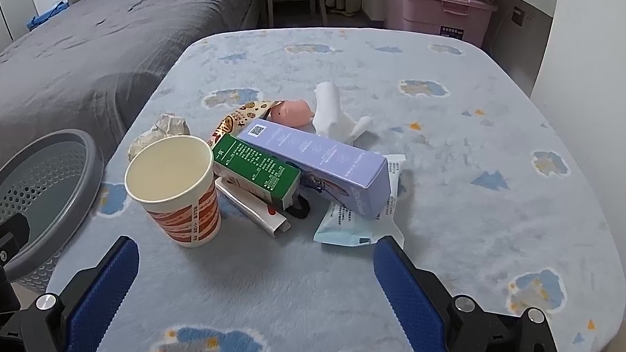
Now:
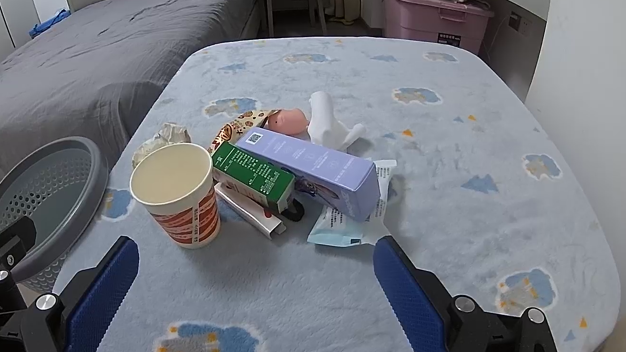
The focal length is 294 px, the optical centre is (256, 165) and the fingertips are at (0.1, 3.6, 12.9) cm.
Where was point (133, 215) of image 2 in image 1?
[129, 211]
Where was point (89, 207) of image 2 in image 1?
[84, 203]
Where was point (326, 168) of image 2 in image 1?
[335, 163]
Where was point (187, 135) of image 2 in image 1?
[186, 127]
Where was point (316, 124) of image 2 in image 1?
[322, 116]
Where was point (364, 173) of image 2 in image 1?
[376, 168]
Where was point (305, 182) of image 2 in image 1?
[311, 177]
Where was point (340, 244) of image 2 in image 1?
[348, 244]
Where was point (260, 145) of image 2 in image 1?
[263, 138]
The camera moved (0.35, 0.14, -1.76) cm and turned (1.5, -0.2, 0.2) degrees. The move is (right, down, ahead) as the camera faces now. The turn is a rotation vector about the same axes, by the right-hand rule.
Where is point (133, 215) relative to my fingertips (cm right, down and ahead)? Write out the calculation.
Match in image 1: (129, 211)
Lens distortion: small
With the camera's turn undone = (129, 211) rotated by (-1.5, 0.2, -0.2) degrees = (130, 219)
Shift in y = 219 − 215 = 4 px, too small to triangulate
Depth ≈ 31.0 cm
Right of the camera ≈ -13.9 cm
Down from the camera ≈ 5.7 cm
Offset = (right, down, depth) − fingertips = (-13.9, 5.7, 31.0) − (0.1, 3.6, 12.9) = (-14.0, 2.1, 18.1) cm
Would the fingertips close on that exact spot? no
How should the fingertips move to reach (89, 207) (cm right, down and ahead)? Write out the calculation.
Match in image 1: (84, 203)
Lens distortion: too large to triangulate
Depth ≈ 30.9 cm
Right of the camera ≈ -19.9 cm
Down from the camera ≈ 5.0 cm
Offset = (right, down, depth) − fingertips = (-19.9, 5.0, 30.9) − (0.1, 3.6, 12.9) = (-20.0, 1.4, 18.0) cm
Would the fingertips close on that exact spot? no
